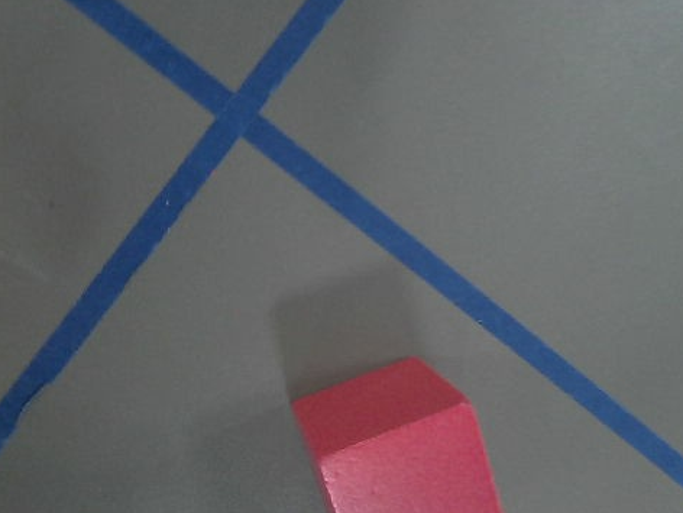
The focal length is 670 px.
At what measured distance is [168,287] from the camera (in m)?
0.228

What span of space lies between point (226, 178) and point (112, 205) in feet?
0.127

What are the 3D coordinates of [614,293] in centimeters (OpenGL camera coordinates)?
(10.6, -1.4, -26.7)

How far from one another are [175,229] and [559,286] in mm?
145

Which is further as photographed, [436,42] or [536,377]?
[536,377]

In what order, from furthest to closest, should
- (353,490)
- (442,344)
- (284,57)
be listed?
(442,344)
(284,57)
(353,490)

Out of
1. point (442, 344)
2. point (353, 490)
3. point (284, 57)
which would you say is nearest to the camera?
point (353, 490)

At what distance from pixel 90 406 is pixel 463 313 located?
0.454 ft

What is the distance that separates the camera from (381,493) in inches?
7.95

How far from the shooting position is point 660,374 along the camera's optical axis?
0.911 feet

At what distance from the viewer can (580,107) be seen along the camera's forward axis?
0.827ft

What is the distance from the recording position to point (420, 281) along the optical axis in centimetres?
24.9

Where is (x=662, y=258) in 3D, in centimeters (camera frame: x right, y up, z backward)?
(12.5, -0.1, -26.9)

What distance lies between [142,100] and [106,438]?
116mm

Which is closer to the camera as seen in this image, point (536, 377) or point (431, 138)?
point (431, 138)

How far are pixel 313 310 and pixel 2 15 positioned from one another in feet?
0.455

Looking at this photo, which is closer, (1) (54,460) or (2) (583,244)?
(1) (54,460)

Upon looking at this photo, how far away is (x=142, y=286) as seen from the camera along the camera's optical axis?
226mm

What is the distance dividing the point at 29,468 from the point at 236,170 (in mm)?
125

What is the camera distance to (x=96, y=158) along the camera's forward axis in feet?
0.708

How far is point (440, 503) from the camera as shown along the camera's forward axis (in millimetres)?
206

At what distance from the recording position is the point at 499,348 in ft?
0.853

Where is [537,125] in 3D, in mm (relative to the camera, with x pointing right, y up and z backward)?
(71, 48, -249)
